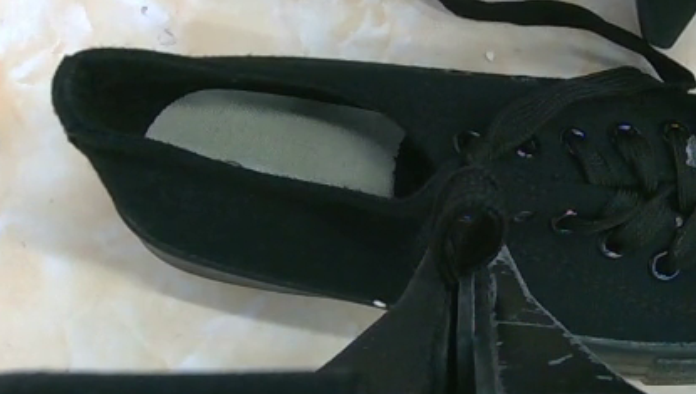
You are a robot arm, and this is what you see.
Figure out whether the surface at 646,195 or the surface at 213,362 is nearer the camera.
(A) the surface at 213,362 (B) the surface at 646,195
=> (B) the surface at 646,195
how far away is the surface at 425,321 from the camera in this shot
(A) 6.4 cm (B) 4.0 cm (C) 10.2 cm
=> (C) 10.2 cm
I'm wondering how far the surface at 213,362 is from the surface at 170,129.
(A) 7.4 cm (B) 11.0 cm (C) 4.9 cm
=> (A) 7.4 cm
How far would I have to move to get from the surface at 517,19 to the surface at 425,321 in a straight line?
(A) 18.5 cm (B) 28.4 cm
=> (A) 18.5 cm
